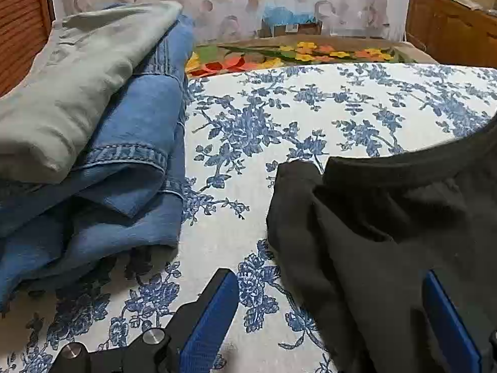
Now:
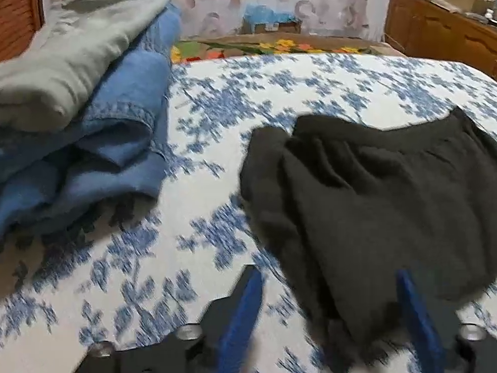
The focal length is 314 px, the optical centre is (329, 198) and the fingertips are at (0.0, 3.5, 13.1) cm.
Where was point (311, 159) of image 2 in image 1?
[345, 210]
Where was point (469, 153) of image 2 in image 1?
out of view
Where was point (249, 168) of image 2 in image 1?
[276, 211]
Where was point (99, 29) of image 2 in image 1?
[101, 51]
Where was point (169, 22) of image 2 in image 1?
[180, 36]
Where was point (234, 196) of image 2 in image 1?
[262, 243]
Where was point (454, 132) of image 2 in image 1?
[495, 150]
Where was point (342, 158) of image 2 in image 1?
[379, 207]
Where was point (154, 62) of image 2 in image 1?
[162, 88]
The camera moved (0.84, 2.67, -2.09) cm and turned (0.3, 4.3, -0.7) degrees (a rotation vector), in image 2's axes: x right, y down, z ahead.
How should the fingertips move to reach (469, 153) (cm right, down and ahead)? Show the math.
Same point in image 1: out of view, so can't triangulate
Estimated depth ≈ 23.5 cm
Right of the camera ≈ 11.4 cm
Down from the camera ≈ -3.7 cm
Offset = (right, down, depth) − fingertips = (11.4, -3.7, 23.5) − (0.0, 3.5, 13.1) = (11.4, -7.2, 10.4) cm
Would closing now pinch that exact spot? no
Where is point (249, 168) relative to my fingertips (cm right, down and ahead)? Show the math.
Same point in image 1: (276, 211)
Lens distortion: small
Corrected for the turn = (276, 211) rotated by (-0.3, -4.3, 0.7) degrees = (251, 212)
Disparity in y = 212 − 168 = 44 px
Pixels from centre = 212 − 198 = 14 px
Depth = (focal length × move down − pixels from centre × move ahead) ÷ disparity = (314 × 2.67 − 14 × (-2.09)) ÷ 44 = (838.38 − (-29.26)) ÷ 44 = 867.64 ÷ 44 = 19.7 cm
Right of the camera ≈ -5.2 cm
Down from the camera ≈ -1.9 cm
Offset = (right, down, depth) − fingertips = (-5.2, -1.9, 19.7) − (0.0, 3.5, 13.1) = (-5.2, -5.4, 6.6) cm
Would closing now pinch that exact spot? no
